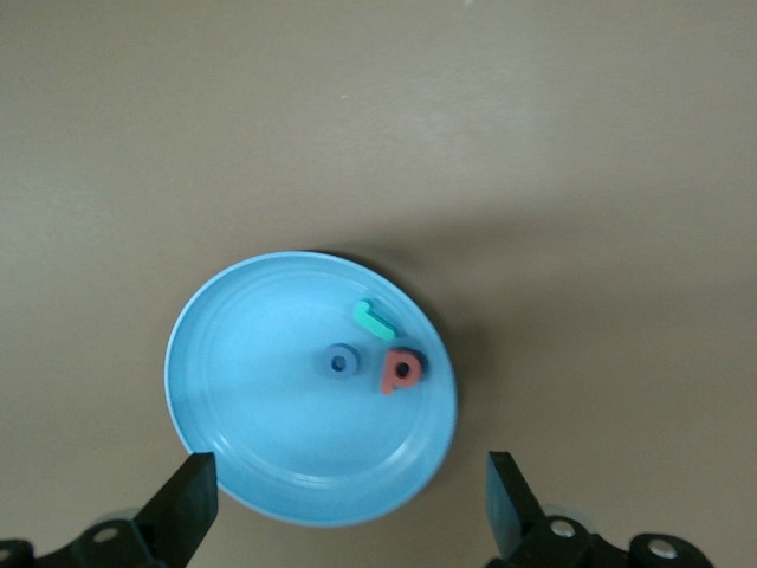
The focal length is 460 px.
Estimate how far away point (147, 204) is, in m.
0.308
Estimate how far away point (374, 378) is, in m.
0.312
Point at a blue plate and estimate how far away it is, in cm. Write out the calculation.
Position in the image: (314, 449)
Opposite edges: (206, 283), (416, 493)
Span in the image = √((416 − 206)² + (493 − 283)²) = 297 px
Physical span ≈ 19.7 cm
Depth = focal length × physical span / span in the image = 460 × 19.7 / 297 = 30.5 cm
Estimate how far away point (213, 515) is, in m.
0.149
